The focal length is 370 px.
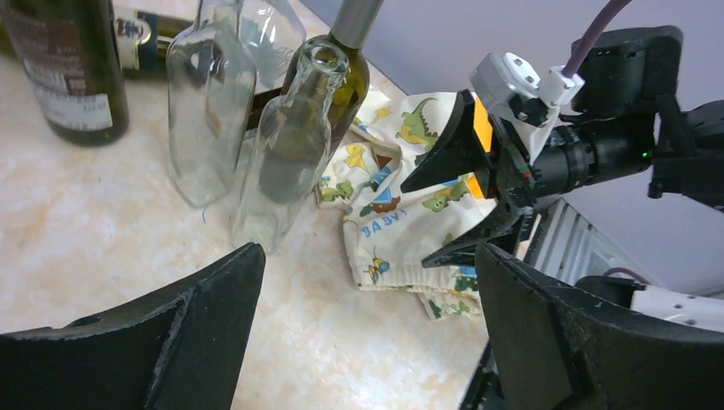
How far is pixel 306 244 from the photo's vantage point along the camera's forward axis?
0.445 m

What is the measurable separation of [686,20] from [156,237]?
2.261 feet

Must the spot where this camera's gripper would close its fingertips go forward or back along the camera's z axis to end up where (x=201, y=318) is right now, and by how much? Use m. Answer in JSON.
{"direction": "back", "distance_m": 0.054}

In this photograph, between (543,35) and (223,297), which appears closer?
(223,297)

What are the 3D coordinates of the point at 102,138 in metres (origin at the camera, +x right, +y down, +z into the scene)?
(-0.283, -0.070, 0.388)

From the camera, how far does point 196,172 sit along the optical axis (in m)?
0.370

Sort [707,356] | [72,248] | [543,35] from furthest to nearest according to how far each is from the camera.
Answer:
[543,35] → [72,248] → [707,356]

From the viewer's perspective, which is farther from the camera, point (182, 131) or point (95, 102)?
point (95, 102)

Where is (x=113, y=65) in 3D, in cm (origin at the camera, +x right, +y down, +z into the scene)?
(-23.4, -12.8, 33.5)

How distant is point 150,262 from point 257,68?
218mm

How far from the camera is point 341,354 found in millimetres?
397

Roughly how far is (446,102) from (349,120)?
21.2 cm

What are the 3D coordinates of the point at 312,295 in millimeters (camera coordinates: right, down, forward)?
(-63, 102, 416)

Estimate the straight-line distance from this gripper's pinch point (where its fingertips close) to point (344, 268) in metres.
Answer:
0.307

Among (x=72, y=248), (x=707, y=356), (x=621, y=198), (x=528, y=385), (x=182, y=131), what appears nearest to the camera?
(x=707, y=356)

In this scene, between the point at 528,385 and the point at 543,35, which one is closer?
the point at 528,385

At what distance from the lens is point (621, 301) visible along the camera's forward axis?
39.6cm

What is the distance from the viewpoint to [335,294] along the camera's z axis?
42.8 cm

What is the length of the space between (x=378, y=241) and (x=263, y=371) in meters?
0.190

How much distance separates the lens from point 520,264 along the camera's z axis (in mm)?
118

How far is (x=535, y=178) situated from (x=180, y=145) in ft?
1.006

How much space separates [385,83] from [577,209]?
436 millimetres

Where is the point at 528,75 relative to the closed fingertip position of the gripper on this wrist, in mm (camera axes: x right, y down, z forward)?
(108, -106, 98)

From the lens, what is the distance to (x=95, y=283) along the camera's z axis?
33.8 centimetres

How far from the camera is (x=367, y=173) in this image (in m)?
0.498

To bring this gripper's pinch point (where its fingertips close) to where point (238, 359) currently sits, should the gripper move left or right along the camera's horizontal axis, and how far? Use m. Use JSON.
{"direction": "left", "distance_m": 0.043}

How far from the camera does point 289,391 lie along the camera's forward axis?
35.9 centimetres
